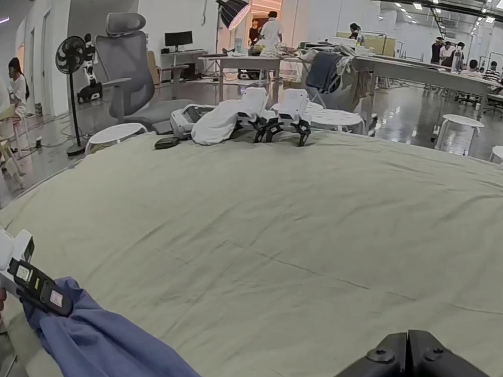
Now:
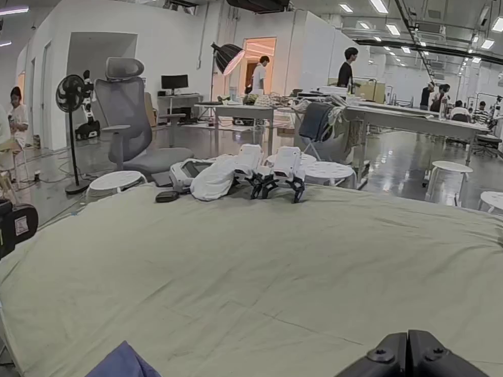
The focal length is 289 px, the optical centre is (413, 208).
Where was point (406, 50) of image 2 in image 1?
[417, 6]
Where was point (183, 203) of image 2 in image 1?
[183, 148]
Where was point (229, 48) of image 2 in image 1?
[234, 2]
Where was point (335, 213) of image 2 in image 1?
[342, 157]
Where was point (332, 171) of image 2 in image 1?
[339, 118]
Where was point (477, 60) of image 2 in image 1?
[491, 20]
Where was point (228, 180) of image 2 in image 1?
[231, 123]
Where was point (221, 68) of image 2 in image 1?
[226, 23]
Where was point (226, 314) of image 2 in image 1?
[221, 255]
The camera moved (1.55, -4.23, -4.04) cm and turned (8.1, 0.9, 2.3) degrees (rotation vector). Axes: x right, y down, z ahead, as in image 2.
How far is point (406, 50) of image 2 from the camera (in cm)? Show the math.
Match in image 1: (417, 6)
Lens distortion: too large to triangulate
Depth ≈ 675.1 cm
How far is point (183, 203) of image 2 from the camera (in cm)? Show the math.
Match in image 1: (183, 148)
Lens distortion: too large to triangulate
Depth ≈ 78.0 cm
